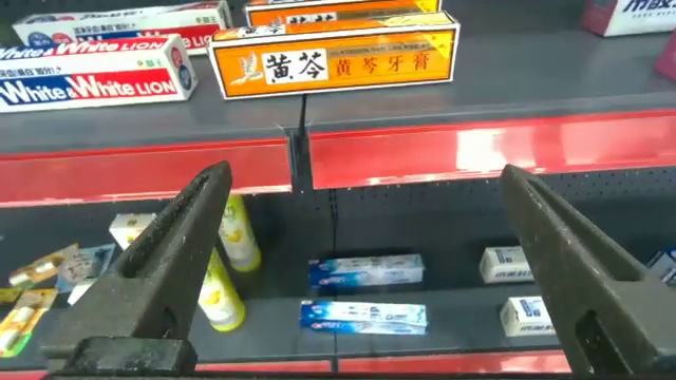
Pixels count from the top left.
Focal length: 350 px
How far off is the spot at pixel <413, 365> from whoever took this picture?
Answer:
The spot at pixel <413, 365> sits about 20.8 in away.
